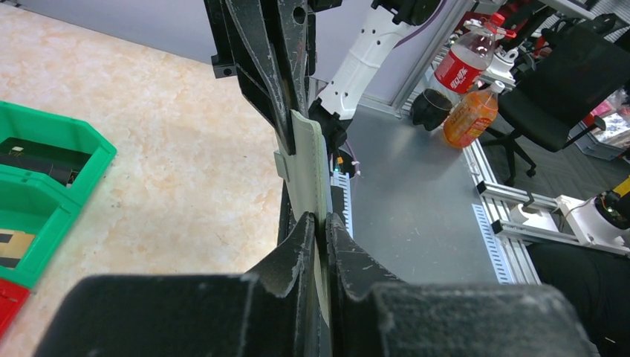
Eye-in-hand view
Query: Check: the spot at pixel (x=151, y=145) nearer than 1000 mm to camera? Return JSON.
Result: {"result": true}
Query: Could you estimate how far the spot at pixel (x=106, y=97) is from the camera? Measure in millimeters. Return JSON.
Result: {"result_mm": 641}
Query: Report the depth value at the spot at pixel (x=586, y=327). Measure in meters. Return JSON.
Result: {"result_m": 0.762}
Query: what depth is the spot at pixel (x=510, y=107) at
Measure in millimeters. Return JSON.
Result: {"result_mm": 2239}
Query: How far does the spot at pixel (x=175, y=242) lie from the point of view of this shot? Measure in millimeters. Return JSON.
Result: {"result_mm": 509}
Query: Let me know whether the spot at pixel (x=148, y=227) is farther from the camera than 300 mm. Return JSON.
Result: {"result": true}
